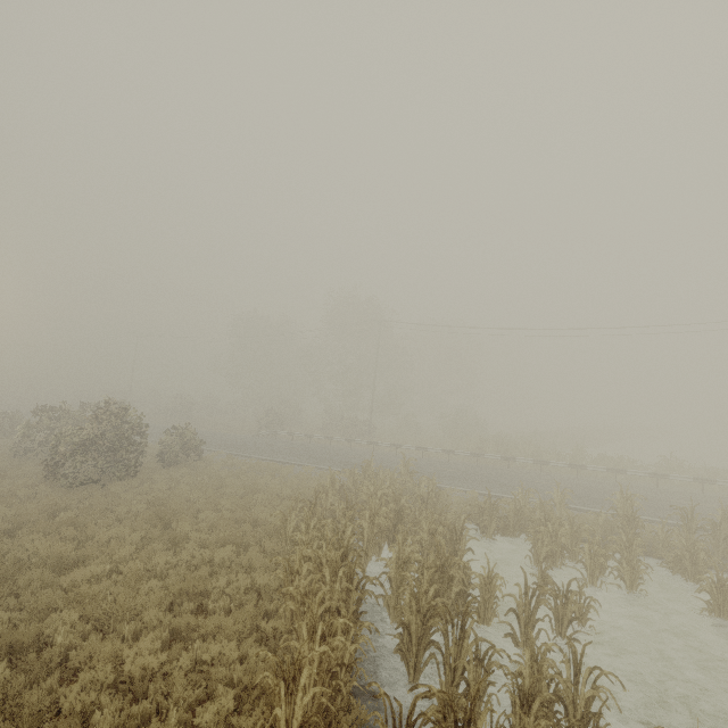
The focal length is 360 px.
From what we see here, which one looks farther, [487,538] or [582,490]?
[582,490]

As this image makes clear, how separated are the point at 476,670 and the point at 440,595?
2411 mm

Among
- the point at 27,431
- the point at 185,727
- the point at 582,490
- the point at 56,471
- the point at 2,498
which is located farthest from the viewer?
the point at 27,431

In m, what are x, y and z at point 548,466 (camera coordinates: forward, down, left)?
(24.67, 6.98, -12.53)

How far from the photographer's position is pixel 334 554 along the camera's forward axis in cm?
695

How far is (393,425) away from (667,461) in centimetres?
3165

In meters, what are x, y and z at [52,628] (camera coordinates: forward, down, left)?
(6.58, 4.78, 5.63)

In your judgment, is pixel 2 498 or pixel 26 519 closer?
pixel 26 519

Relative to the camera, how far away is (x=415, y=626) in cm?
640

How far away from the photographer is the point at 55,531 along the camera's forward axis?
35.4ft

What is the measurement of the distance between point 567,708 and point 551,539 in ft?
21.4

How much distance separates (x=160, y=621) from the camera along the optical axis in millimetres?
7277

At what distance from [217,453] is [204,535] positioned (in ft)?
49.9

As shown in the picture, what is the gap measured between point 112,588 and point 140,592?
1.83 ft

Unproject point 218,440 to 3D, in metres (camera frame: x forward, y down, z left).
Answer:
(29.62, 6.25, 11.80)

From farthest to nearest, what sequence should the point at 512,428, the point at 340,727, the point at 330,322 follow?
the point at 512,428
the point at 330,322
the point at 340,727

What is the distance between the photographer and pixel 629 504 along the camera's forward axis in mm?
12641

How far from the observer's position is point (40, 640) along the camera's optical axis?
22.1ft

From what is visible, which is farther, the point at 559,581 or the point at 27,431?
the point at 27,431

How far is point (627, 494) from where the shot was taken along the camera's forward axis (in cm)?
1324

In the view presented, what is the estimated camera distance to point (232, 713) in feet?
17.5
